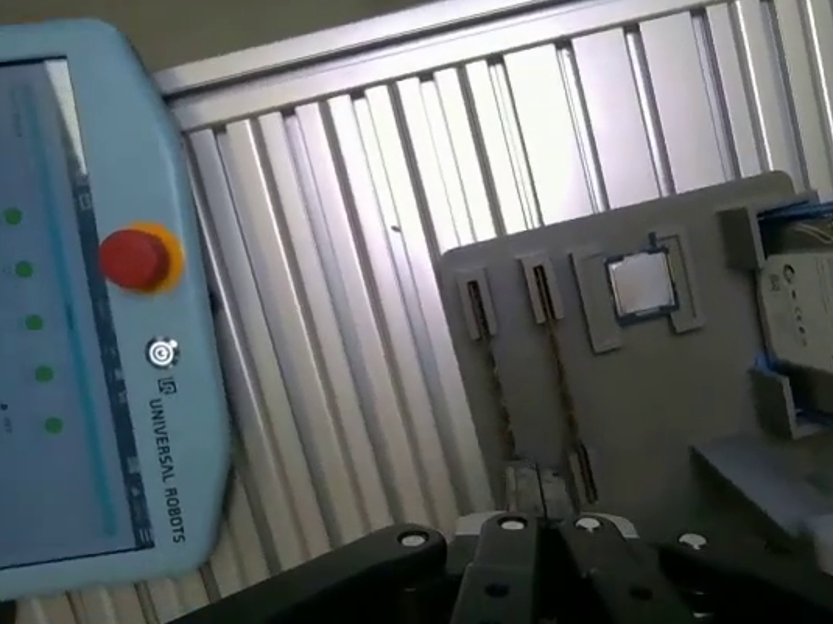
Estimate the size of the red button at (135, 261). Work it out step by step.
Real span ≈ 2.9 cm
Opposite edges: (135, 229), (135, 290)
Apparent span = 290 − 229 = 61 px
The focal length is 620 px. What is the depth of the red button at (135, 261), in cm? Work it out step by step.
Distance = focal length × real span / apparent span = 620 × 2.9 / 61 = 29.5 cm
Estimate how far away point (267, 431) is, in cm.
35.9
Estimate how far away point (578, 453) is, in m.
0.345
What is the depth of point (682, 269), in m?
0.342
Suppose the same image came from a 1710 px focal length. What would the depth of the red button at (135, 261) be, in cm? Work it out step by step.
Distance = focal length × real span / apparent span = 1710 × 2.9 / 61 = 81.3 cm
